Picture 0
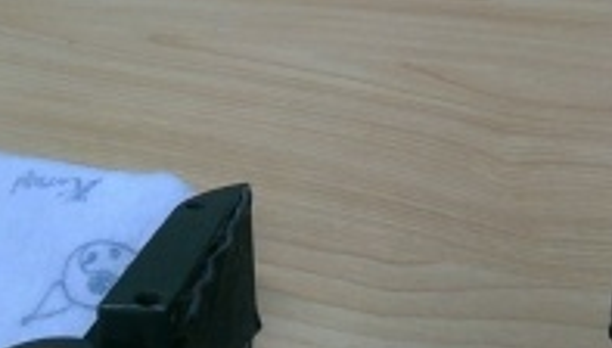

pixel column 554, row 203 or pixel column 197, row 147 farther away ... Pixel column 197, row 147.
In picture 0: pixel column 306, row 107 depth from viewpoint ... 0.26 meters.
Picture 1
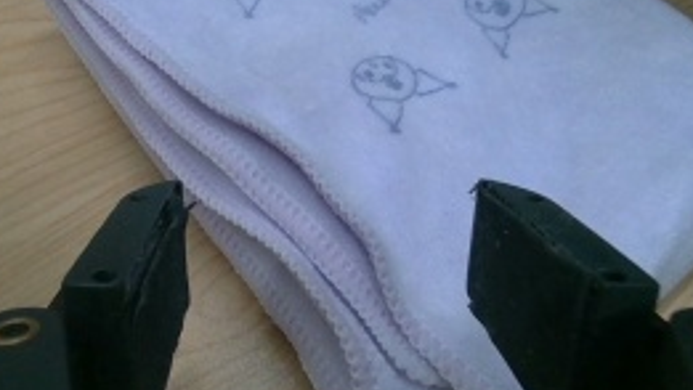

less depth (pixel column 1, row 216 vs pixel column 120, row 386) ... Pixel column 120, row 386.
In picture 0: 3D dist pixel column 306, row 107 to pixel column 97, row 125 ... 0.08 meters.
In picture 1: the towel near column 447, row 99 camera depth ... 0.16 meters.
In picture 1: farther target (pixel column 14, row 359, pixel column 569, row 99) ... Pixel column 569, row 99.
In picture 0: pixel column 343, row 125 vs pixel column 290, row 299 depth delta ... 0.05 meters.
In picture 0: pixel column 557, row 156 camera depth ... 0.22 meters.
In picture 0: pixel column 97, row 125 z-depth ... 0.27 meters.
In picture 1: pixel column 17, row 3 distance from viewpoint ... 0.19 meters.
